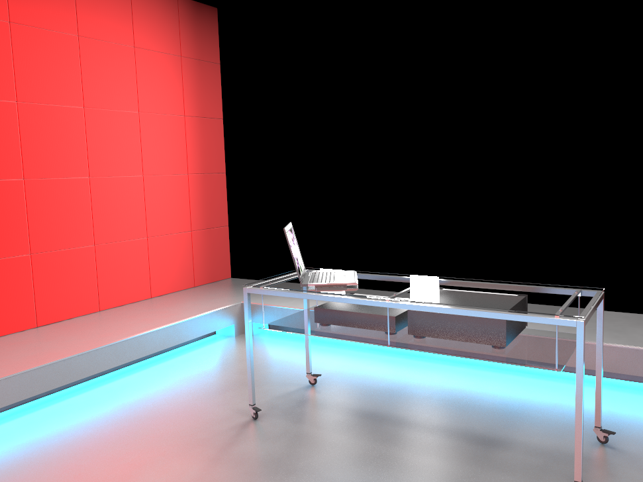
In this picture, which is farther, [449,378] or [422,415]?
[449,378]

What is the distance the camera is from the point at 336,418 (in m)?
2.95

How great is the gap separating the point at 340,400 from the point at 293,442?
0.53 metres

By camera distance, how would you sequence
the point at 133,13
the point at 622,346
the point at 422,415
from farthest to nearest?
the point at 133,13, the point at 622,346, the point at 422,415

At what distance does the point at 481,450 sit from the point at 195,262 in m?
3.29

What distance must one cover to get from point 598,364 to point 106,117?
144 inches

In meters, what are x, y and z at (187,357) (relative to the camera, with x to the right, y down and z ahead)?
(-0.92, 0.80, 4.01)

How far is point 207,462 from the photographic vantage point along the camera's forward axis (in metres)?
2.54

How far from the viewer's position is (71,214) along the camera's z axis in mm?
4148

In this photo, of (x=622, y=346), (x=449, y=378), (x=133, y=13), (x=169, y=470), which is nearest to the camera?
(x=169, y=470)

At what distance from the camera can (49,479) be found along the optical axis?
7.99 feet

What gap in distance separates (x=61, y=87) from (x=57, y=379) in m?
2.04

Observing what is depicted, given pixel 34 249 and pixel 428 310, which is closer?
pixel 428 310

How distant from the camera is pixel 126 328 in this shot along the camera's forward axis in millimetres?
3871

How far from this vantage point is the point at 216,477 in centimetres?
240

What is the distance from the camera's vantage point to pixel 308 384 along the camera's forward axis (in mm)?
3431

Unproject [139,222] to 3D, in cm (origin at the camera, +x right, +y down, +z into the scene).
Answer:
(-145, -14, 467)

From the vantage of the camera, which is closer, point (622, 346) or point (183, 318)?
point (622, 346)

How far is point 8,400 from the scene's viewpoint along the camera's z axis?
299cm

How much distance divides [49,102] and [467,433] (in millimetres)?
3367

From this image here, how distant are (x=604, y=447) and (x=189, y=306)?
2.94 m

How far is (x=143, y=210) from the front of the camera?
470 centimetres

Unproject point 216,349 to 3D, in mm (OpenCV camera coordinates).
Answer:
(-748, 774, 4168)
